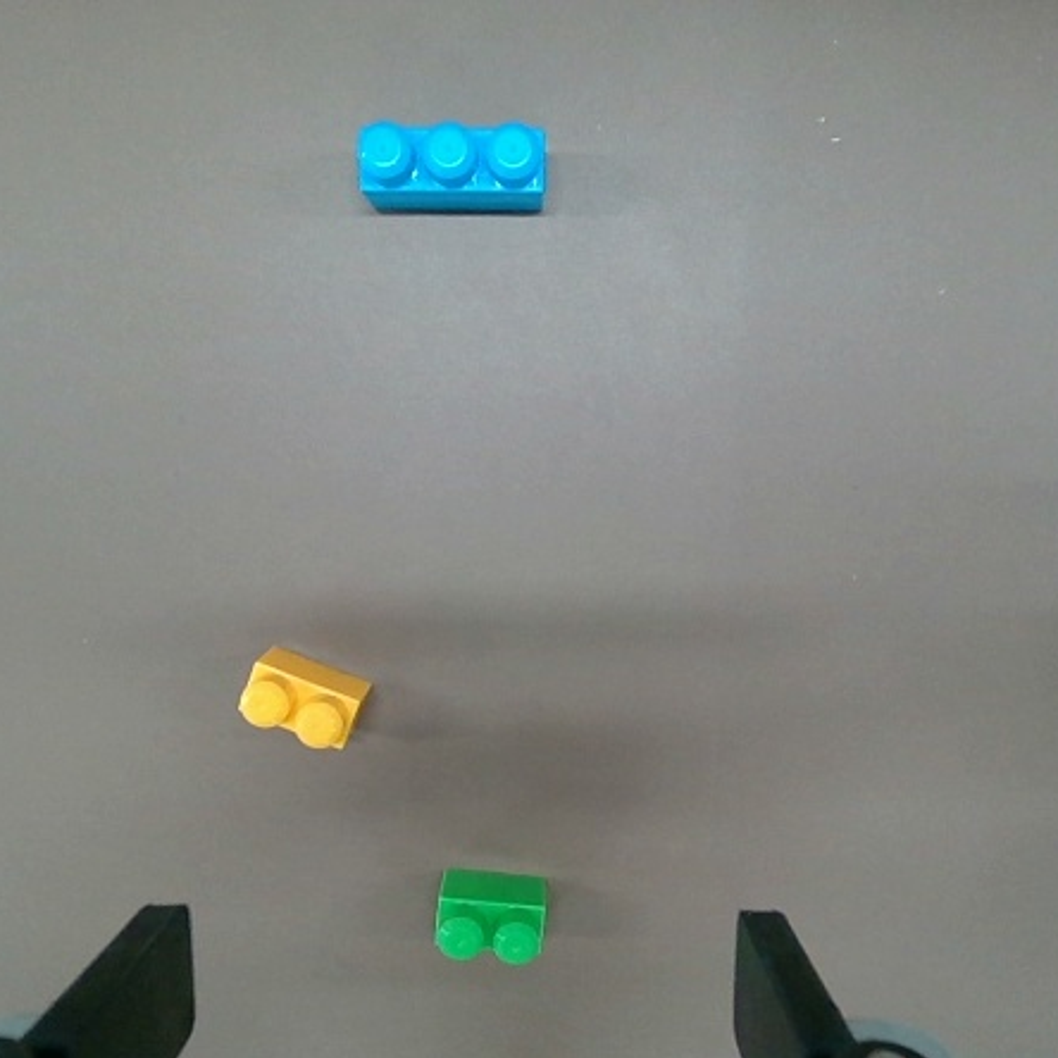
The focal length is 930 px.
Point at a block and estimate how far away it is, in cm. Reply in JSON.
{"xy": [449, 165], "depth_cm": 45.6}
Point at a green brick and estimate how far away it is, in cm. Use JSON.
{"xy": [489, 911], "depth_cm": 53.2}
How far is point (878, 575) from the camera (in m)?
0.54
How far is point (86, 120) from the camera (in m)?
0.49
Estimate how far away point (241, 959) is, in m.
0.58
